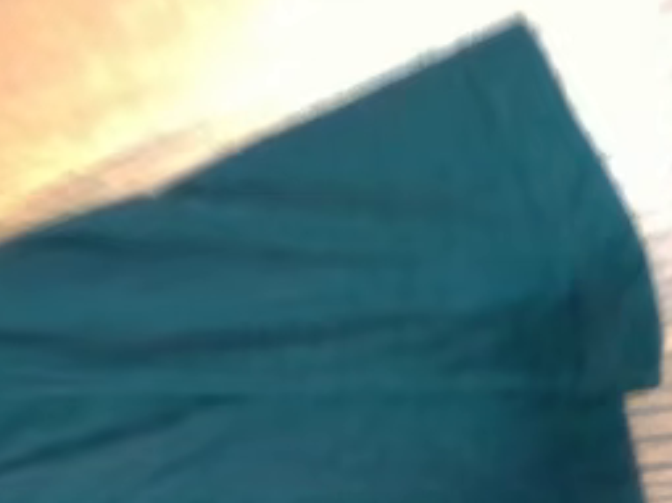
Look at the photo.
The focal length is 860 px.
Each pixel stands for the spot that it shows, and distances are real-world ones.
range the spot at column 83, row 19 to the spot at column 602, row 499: 26.9 cm
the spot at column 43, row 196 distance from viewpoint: 35.2 cm
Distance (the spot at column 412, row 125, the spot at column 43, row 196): 15.5 cm
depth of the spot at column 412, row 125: 32.3 cm
